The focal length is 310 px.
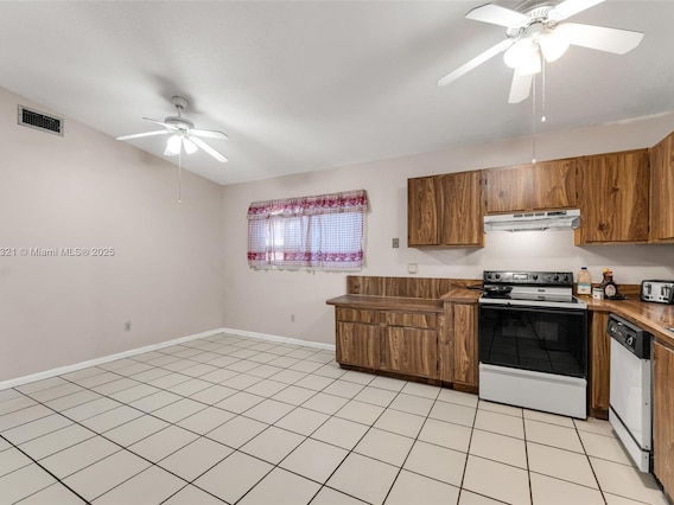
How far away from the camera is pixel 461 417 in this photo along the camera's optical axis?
8.19 ft

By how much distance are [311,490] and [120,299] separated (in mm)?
3678

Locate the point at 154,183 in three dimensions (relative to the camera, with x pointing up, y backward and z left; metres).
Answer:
(1.02, -4.51, 2.66)

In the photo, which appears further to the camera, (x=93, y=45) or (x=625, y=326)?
(x=93, y=45)

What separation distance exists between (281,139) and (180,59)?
1354mm

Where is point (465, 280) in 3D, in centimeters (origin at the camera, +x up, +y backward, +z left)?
(-32, -348, -148)

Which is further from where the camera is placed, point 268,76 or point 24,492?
point 268,76

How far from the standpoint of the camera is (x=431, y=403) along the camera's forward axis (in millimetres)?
2752

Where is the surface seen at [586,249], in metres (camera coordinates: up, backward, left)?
(0.03, -2.96, -2.45)

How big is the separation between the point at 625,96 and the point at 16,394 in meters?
6.21

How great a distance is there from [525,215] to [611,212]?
26.1 inches

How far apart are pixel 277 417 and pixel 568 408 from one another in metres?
2.39

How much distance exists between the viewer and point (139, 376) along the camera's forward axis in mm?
3501

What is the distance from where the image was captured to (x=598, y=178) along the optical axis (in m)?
2.66

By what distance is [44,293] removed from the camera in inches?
137

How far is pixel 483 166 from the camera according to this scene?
3400 mm

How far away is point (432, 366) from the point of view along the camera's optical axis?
3.05 m

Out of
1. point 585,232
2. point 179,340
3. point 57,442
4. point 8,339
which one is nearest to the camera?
point 57,442

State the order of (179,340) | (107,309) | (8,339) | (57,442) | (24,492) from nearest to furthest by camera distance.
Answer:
(24,492) → (57,442) → (8,339) → (107,309) → (179,340)

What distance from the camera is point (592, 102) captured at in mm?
2590

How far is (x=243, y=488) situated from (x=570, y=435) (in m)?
2.30

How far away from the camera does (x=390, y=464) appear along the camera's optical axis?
1.97 m

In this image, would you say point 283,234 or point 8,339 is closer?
point 8,339
